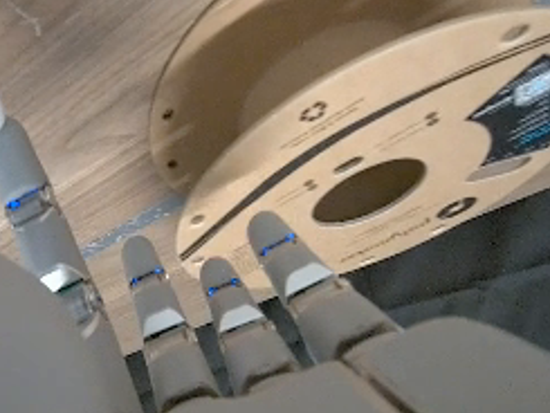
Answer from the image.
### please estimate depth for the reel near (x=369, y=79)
20.4cm

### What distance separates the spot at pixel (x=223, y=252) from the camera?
27.4cm

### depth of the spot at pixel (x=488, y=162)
29.6cm

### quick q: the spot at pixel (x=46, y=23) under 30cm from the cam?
yes

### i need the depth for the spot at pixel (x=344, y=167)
25.1cm

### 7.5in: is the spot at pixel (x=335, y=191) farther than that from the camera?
yes

